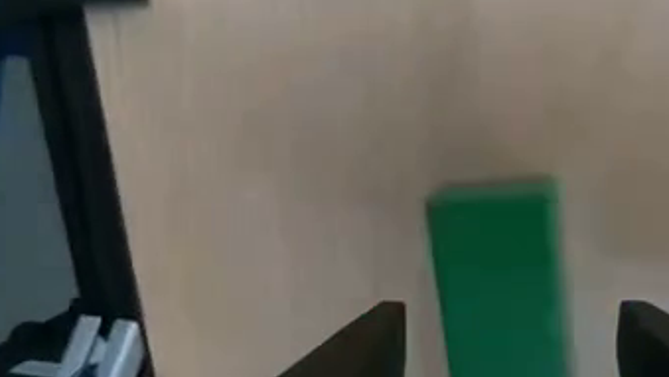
The distance between the lens and point (x=612, y=186) is 116 mm.
The distance between the lens and point (x=220, y=0) is 144 mm.
The distance between the lens and point (x=265, y=231) is 154 mm.
